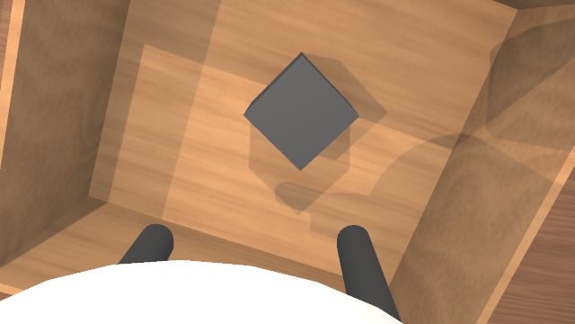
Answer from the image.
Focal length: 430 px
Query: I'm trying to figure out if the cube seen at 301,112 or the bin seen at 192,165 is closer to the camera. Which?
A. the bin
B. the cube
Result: B
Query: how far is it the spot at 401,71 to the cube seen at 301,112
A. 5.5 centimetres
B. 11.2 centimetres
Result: A
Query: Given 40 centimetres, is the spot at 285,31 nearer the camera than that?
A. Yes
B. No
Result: A
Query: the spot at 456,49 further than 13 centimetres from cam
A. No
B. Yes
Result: B
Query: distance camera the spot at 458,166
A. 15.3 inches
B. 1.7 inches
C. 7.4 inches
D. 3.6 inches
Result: C
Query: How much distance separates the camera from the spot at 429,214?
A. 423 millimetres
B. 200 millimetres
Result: B
